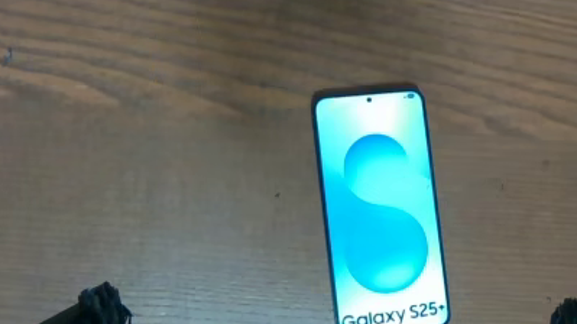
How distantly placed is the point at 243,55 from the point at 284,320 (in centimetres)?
17.1

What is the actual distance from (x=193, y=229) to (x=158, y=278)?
3.6cm

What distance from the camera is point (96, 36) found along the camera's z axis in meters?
0.304

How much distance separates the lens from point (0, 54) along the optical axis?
0.299 meters

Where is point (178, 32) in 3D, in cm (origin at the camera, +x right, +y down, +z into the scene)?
(-6.9, -8.2, 30.7)

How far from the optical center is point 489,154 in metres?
0.315

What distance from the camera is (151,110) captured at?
302 millimetres

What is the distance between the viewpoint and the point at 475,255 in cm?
30.9

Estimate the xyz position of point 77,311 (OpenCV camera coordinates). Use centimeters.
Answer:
(-3.9, 2.8, 9.1)

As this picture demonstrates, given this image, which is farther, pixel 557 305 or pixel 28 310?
pixel 557 305

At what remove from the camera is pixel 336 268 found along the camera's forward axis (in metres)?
0.295

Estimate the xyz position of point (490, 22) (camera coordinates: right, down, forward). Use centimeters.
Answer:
(14.5, -10.0, 32.2)

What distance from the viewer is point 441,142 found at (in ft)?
1.029

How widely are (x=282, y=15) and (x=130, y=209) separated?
0.156 metres

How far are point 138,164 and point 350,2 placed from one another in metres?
0.174

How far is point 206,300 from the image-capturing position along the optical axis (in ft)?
0.973

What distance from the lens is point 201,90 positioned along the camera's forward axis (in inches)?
12.02

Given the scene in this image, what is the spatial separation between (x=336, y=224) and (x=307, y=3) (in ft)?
0.485

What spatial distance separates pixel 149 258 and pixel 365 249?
133 mm
